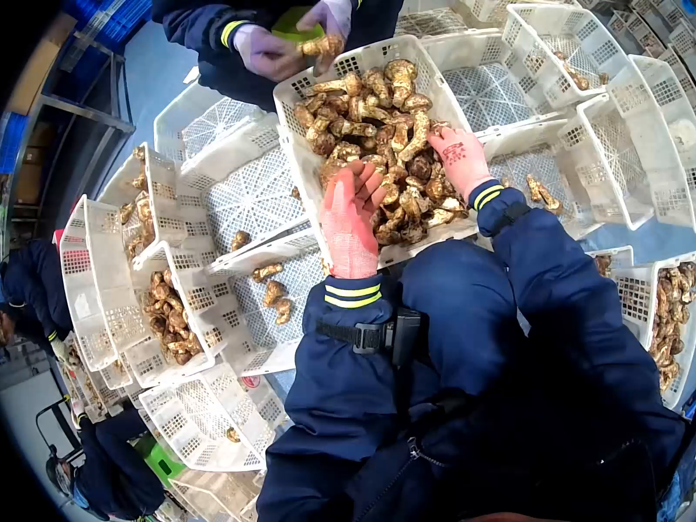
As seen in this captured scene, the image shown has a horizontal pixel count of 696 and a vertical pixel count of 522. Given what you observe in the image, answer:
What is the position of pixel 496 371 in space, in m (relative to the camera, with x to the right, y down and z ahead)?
(0.200, 0.155, 0.305)

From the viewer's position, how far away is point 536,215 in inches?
11.74

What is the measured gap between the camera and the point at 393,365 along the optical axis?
0.319 m

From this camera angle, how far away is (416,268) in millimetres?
377

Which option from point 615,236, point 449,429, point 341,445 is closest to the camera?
point 449,429

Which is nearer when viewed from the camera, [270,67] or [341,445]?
[341,445]

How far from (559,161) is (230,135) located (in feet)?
3.570

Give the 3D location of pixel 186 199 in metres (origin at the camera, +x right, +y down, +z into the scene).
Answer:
(-0.610, -0.225, 0.852)

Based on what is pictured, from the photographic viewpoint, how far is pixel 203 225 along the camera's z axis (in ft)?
2.979

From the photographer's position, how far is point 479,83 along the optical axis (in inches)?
27.05

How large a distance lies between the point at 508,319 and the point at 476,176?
0.765 ft

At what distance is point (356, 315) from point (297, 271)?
0.598 m

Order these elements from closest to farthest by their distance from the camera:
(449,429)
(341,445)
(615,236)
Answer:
(449,429) → (341,445) → (615,236)

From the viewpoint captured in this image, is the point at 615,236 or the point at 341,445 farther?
the point at 615,236

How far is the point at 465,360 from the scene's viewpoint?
1.071 feet

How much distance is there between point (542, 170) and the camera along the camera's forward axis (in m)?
0.685

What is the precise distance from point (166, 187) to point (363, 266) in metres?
0.746

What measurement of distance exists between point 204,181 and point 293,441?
0.912m

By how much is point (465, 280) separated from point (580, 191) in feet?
2.525

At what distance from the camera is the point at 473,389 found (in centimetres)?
32.6

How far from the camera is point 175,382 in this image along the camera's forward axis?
603 mm

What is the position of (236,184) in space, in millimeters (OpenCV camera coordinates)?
(-402, -269, 866)
